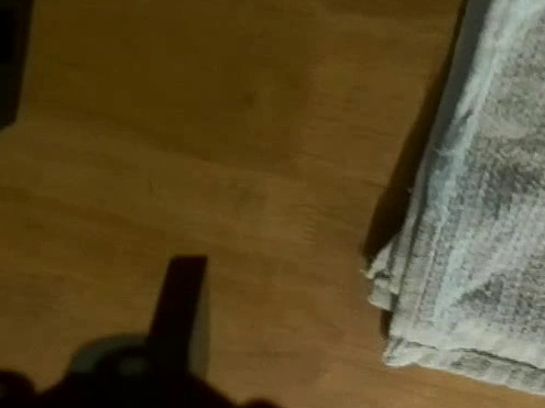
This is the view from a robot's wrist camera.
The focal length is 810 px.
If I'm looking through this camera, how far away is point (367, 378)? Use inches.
15.4 inches
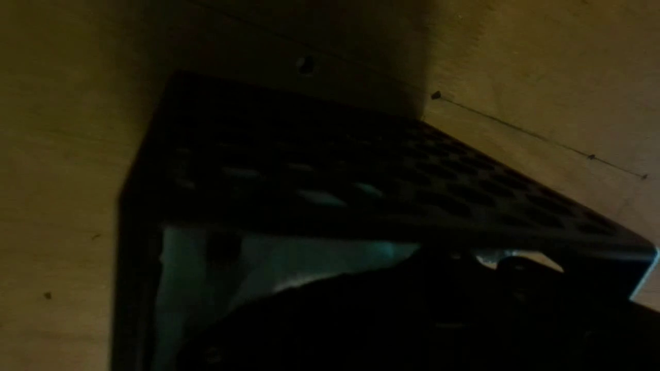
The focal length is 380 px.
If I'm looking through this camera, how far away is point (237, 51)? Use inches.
6.9 inches
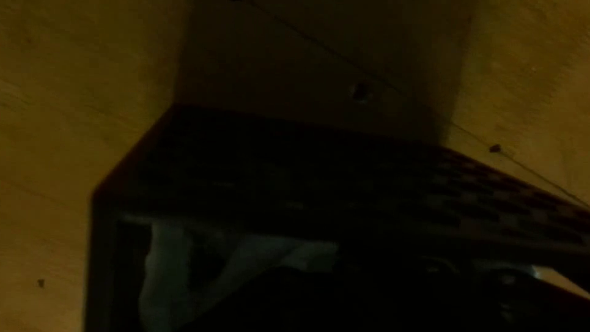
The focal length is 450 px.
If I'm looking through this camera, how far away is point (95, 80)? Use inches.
7.7 inches
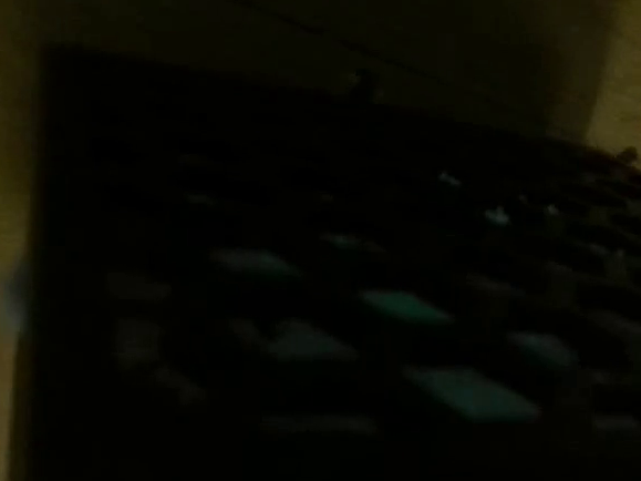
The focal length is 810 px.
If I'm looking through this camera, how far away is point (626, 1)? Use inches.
8.0 inches
